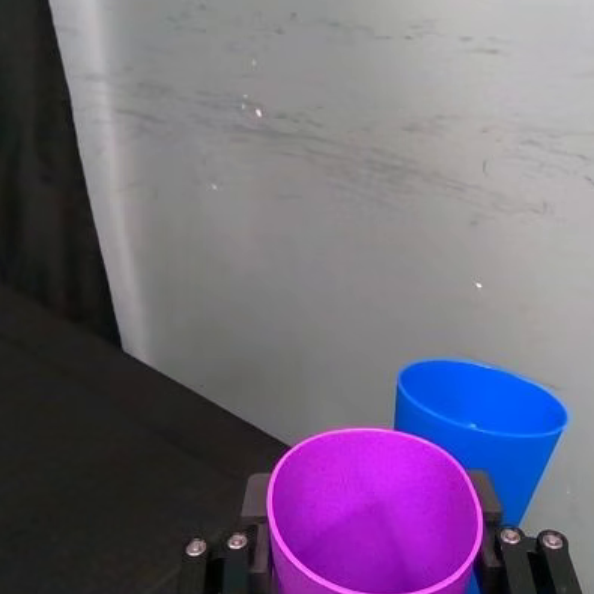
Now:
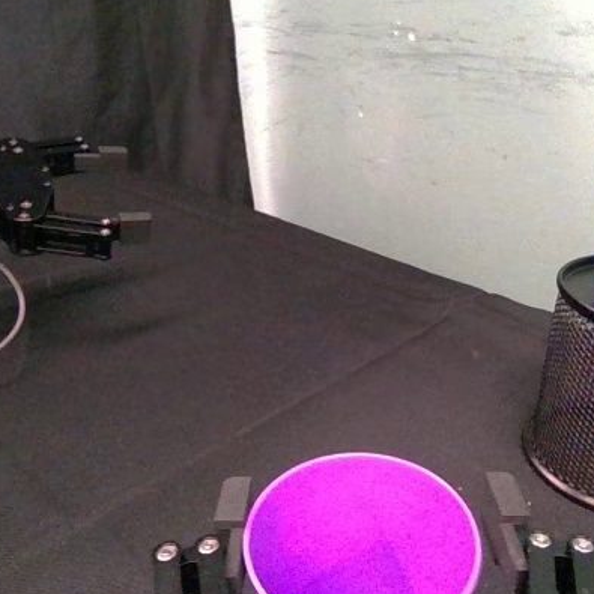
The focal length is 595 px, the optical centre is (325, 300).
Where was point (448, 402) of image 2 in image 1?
out of view
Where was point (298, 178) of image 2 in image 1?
[157, 244]
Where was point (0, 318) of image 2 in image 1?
out of view
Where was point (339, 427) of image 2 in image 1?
out of view
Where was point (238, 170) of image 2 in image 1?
[87, 240]
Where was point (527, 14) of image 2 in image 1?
[371, 104]
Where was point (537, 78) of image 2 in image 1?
[385, 171]
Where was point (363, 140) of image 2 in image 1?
[218, 213]
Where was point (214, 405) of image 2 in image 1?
out of view
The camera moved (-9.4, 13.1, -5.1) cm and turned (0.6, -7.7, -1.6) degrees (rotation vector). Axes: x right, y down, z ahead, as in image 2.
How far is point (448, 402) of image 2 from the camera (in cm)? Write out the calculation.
In image 1: out of view, so can't triangulate
Depth by eye ~ 35.3 cm
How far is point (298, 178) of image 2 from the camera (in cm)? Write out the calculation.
In image 1: (157, 244)
Lens distortion: small
Without the rotation = (157, 244) rotated by (-0.6, 7.7, 1.6) degrees = (242, 248)
Parallax in y = 248 - 178 = 70 px
Pixels from centre = 248 - 300 = -52 px
Depth = (focal length * move down - pixels from centre * move ahead) / parallax = (595 * 13.1 - (-52) * (-5.1)) / 70 = (7794.5 - 265.2) / 70 = 7529.3 / 70 = 107.6 cm
